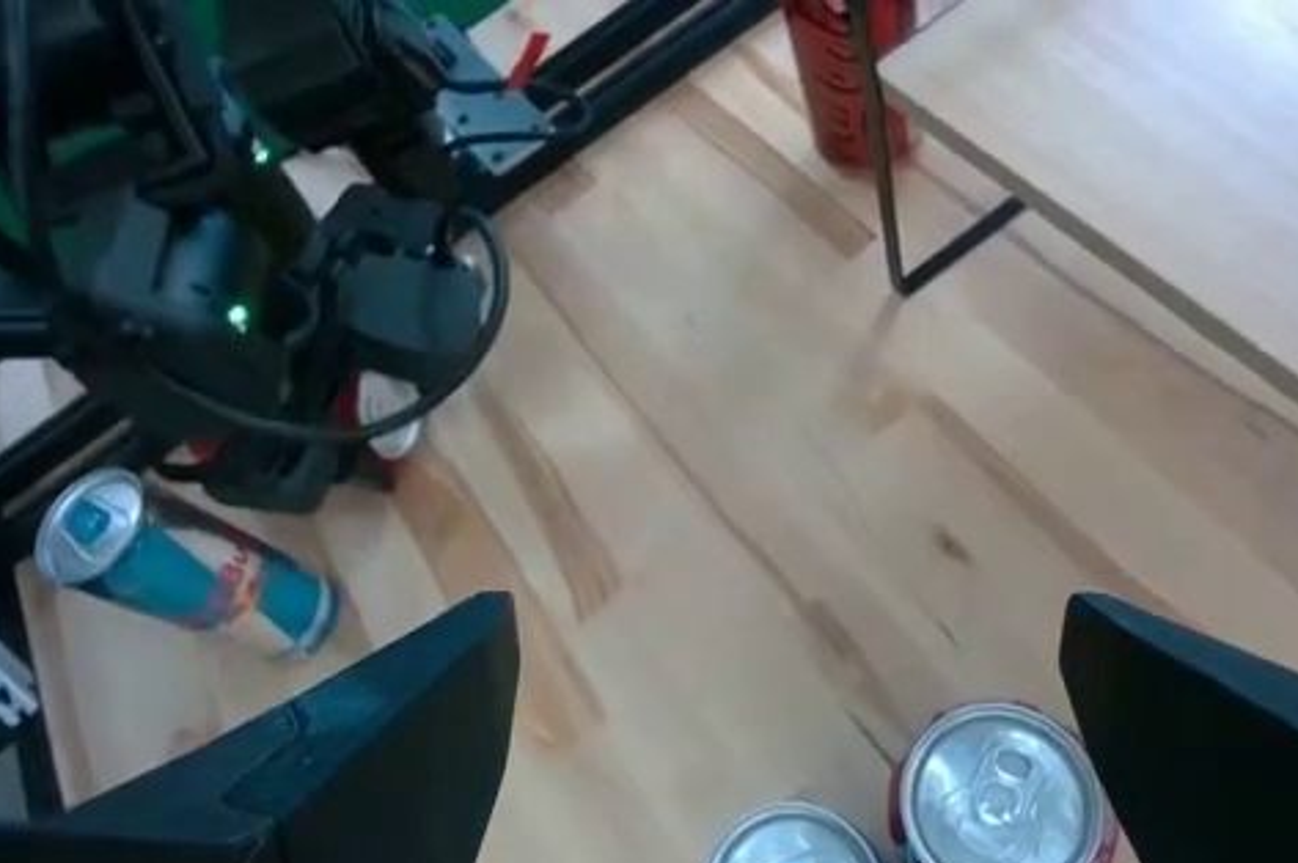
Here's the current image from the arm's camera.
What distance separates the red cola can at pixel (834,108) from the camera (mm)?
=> 480mm, roughly.
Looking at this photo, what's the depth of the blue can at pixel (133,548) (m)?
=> 0.370m, roughly.
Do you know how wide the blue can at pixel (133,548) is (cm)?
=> I'd put it at 5.0cm.
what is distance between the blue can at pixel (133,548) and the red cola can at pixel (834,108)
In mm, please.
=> approx 395mm
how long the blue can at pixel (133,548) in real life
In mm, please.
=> It's about 138mm long.
